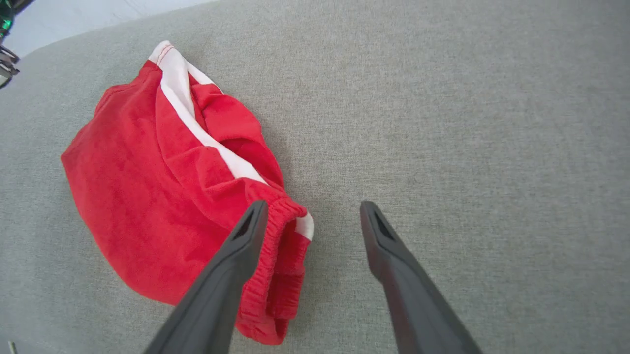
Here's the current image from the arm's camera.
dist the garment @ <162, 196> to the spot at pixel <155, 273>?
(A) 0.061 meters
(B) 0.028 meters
A
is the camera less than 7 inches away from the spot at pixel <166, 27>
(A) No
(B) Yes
A
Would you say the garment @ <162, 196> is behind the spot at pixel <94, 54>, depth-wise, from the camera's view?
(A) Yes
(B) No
B
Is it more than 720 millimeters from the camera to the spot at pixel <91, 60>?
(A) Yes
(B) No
B
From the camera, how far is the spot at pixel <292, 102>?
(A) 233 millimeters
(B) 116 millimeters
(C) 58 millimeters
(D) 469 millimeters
A
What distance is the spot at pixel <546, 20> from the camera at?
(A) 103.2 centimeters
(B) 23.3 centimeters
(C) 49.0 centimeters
B
